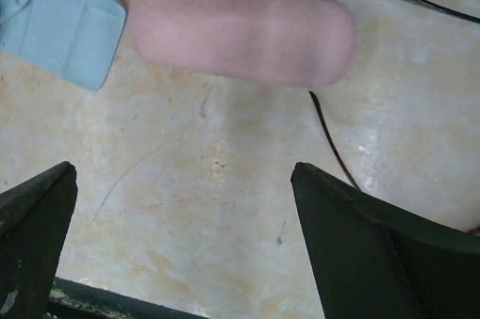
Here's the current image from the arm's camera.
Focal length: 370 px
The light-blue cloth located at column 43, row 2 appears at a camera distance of 13 inches.
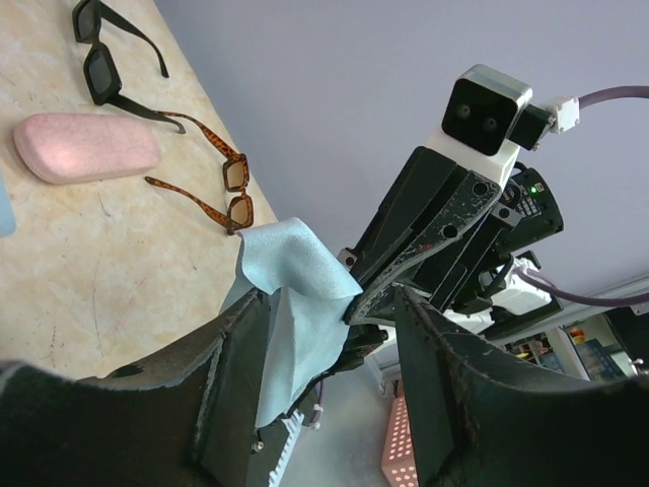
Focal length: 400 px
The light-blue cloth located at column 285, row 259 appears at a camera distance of 7 inches.
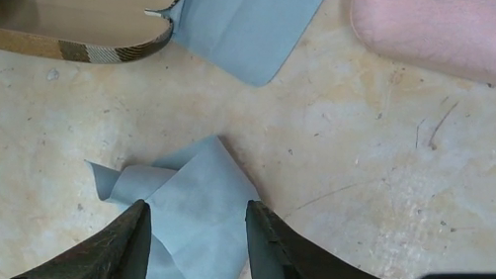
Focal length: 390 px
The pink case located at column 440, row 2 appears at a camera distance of 7 inches.
